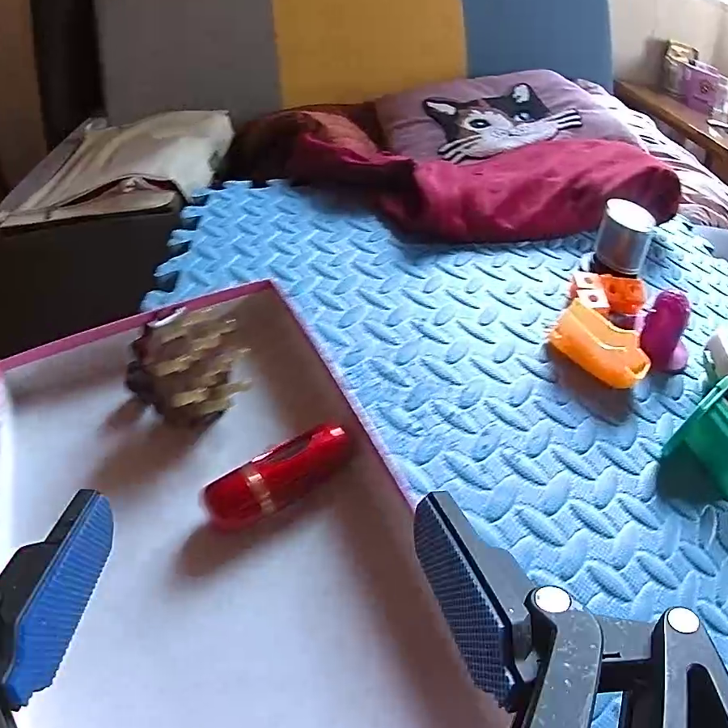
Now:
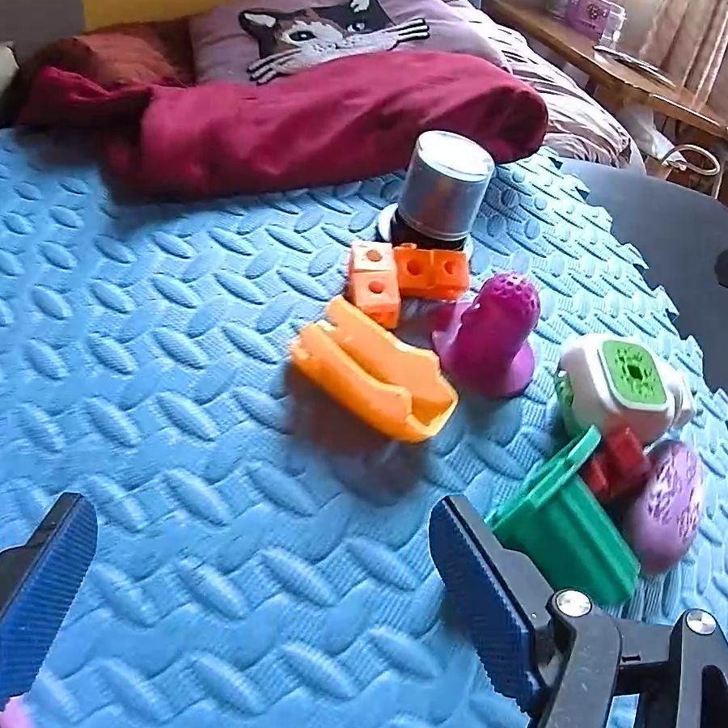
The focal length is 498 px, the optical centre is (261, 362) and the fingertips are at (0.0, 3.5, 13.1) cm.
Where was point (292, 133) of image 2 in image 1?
[516, 200]
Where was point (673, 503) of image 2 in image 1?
out of view
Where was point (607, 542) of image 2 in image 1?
out of view
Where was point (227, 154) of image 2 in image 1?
[478, 211]
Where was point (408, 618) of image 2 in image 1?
[638, 490]
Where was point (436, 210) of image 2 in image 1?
[621, 252]
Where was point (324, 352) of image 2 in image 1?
[572, 329]
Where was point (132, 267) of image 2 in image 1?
[428, 281]
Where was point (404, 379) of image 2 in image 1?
[620, 345]
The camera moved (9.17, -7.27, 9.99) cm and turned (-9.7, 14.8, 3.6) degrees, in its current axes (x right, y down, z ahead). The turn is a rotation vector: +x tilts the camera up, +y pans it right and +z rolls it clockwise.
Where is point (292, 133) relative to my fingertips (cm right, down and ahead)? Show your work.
Same point in image 1: (516, 200)
Lens distortion: too large to triangulate
Depth ≈ 28.6 cm
Right of the camera ≈ 1.9 cm
Down from the camera ≈ -14.3 cm
From the fingertips = (right, down, depth) - fingertips = (1.9, -14.3, 28.6) - (0.0, 3.5, 13.1) = (1.9, -17.8, 15.5) cm
If I closed now, would that point be between the fingertips? no
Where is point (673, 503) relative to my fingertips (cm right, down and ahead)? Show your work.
Same point in image 1: out of view, so can't triangulate
Depth ≈ 15.1 cm
Right of the camera ≈ 17.6 cm
Down from the camera ≈ 6.0 cm
From the fingertips = (right, down, depth) - fingertips = (17.6, 6.0, 15.1) - (0.0, 3.5, 13.1) = (17.6, 2.5, 2.0) cm
If I closed now, would that point be between the fingertips? no
